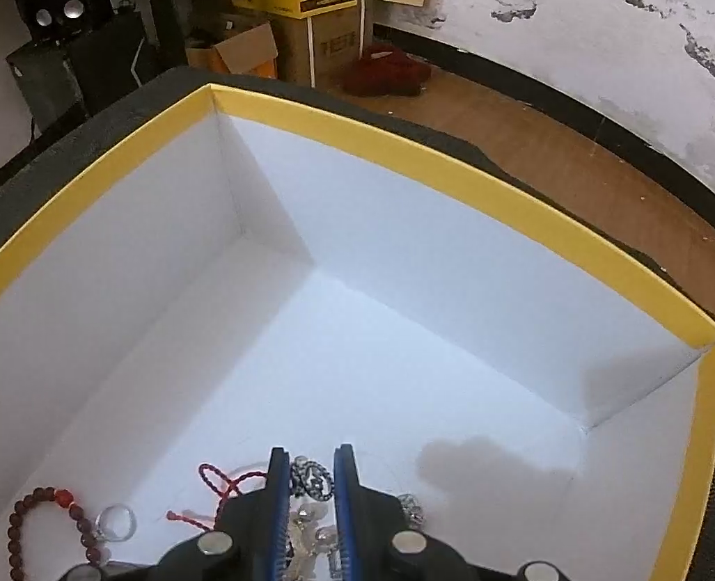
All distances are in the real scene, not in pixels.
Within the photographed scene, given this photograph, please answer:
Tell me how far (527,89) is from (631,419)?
1.408m

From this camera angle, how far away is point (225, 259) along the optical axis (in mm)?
245

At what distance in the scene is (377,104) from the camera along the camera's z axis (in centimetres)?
119.8

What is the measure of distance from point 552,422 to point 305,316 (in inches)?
5.64

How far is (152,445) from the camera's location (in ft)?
0.589

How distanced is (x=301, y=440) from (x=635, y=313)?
0.505 feet

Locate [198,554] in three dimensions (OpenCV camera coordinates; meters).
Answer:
(-0.029, 0.049, 0.065)

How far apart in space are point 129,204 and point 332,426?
138 millimetres

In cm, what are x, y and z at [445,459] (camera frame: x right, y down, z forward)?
(4.3, 7.8, 18.6)

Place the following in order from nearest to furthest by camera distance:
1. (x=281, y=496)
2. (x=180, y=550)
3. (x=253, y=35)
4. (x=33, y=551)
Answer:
1. (x=180, y=550)
2. (x=281, y=496)
3. (x=33, y=551)
4. (x=253, y=35)

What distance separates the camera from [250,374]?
20.5 cm

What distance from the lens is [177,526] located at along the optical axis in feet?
0.521

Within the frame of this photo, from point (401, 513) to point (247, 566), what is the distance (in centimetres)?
3.7

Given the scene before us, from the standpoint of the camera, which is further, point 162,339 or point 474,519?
point 162,339

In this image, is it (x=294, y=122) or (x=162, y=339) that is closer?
(x=294, y=122)

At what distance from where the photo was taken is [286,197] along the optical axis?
20.8 cm

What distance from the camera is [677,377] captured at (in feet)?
0.425

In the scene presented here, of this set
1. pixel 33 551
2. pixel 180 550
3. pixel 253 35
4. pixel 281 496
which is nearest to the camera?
pixel 180 550

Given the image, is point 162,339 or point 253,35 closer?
point 162,339

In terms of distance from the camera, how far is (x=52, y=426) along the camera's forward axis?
169mm

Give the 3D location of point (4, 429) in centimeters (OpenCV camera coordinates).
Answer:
(-16.2, 5.8, 13.8)

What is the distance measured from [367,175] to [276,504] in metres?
0.128

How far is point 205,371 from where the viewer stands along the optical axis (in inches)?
8.05
